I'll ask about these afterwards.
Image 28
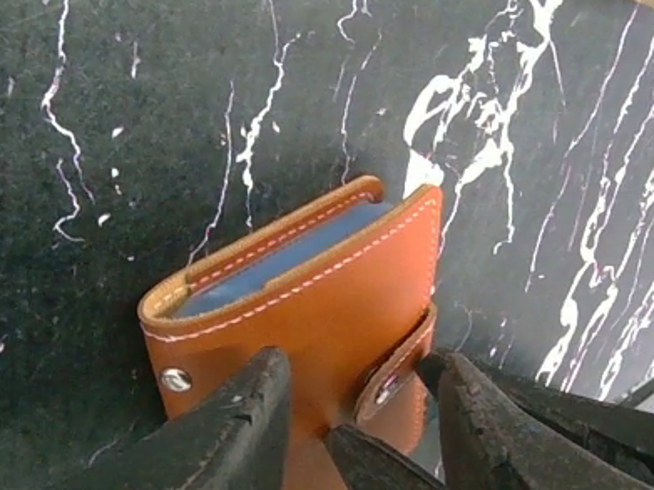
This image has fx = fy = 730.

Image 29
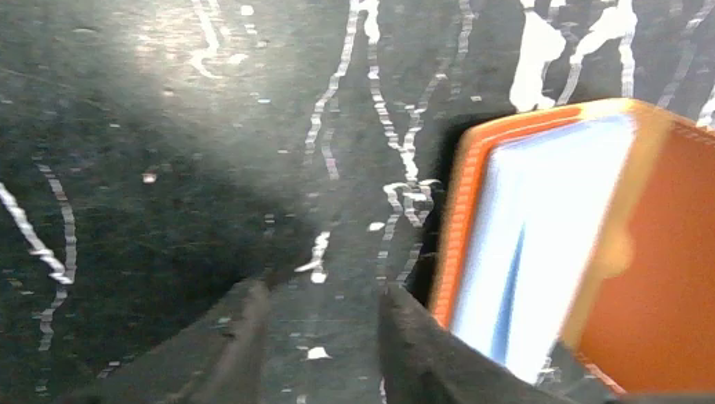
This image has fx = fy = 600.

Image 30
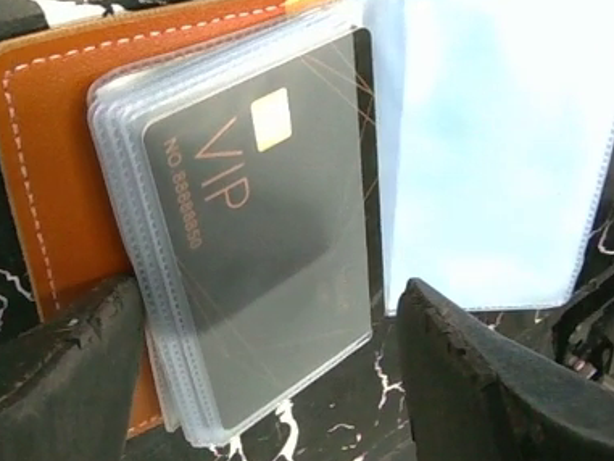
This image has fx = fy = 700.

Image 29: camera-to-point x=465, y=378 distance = 8 centimeters
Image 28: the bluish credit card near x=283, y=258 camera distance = 16 centimeters
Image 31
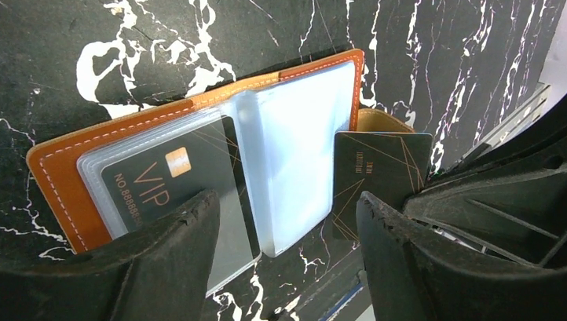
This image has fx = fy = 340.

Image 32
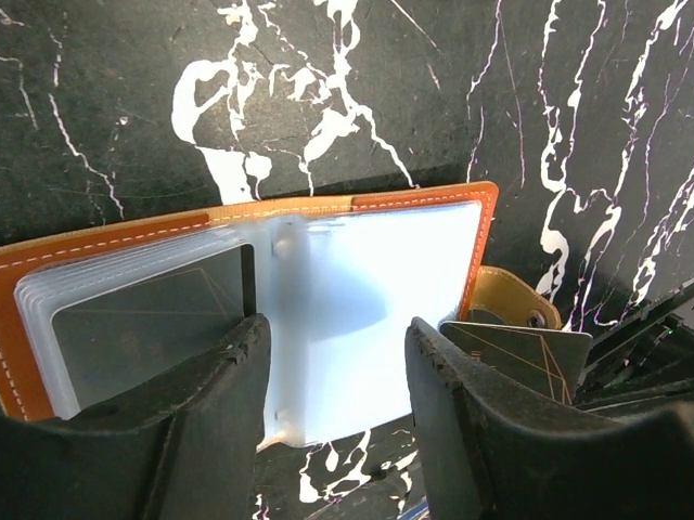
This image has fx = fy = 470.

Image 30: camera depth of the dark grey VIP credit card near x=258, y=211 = 14 centimeters
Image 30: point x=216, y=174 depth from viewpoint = 13 centimeters
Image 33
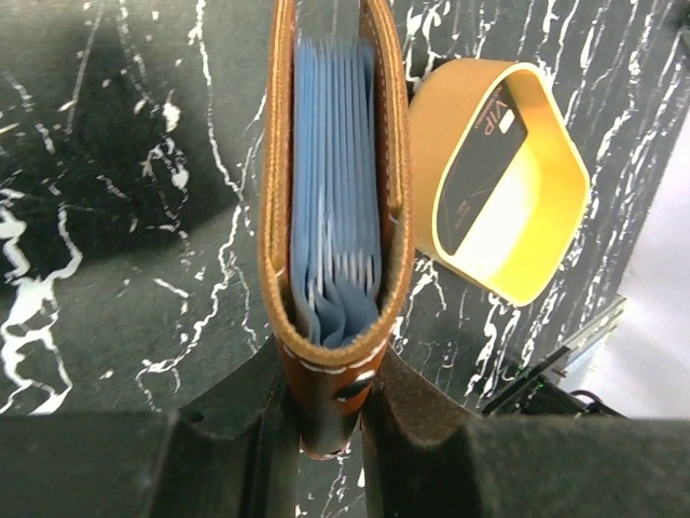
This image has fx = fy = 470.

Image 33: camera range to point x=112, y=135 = 15 centimeters
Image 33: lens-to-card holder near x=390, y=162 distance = 7 centimeters
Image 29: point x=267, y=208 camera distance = 14 centimeters
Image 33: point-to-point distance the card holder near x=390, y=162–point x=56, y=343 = 15 centimeters
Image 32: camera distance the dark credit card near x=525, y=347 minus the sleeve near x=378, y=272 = 2 centimeters
